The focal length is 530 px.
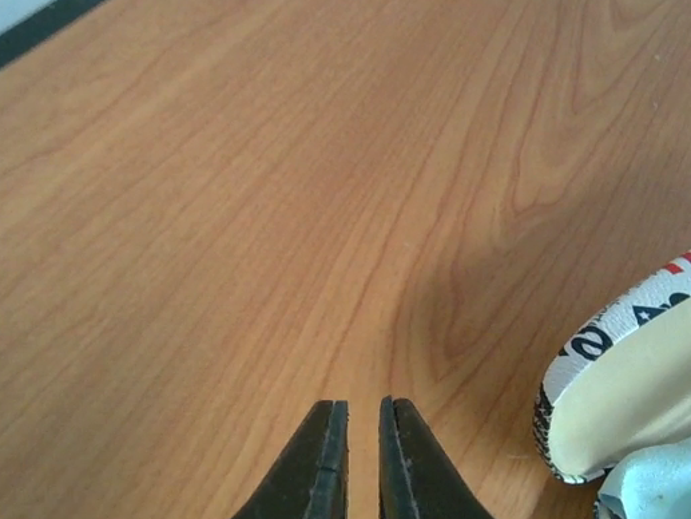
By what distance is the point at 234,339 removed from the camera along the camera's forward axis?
16.8 cm

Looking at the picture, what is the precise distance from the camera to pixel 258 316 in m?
0.172

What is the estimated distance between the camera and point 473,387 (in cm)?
17.1

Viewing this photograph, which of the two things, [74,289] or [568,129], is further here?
[568,129]

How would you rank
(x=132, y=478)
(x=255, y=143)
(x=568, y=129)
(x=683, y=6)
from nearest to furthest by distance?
(x=132, y=478) < (x=255, y=143) < (x=568, y=129) < (x=683, y=6)

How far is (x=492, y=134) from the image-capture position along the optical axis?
0.219 meters

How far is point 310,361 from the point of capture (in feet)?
0.551

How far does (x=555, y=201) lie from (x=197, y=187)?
0.140m

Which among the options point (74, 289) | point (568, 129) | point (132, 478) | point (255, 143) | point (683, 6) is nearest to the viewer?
point (132, 478)

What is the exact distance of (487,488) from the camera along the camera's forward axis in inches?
6.24

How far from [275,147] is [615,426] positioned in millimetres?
150

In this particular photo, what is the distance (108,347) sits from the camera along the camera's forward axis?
161 millimetres

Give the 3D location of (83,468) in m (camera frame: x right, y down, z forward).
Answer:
(-0.072, 0.058, 0.147)

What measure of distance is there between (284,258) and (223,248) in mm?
21

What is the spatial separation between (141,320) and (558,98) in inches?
7.78

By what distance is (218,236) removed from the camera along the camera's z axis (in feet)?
0.598

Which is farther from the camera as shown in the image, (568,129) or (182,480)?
(568,129)

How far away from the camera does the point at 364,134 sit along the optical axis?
8.25 inches

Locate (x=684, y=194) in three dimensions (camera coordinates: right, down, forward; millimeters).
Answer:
(146, -28, 219)

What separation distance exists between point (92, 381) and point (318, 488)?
0.379ft

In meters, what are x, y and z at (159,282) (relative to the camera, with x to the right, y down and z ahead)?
(-0.061, 0.008, 0.172)

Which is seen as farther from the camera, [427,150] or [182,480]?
[427,150]
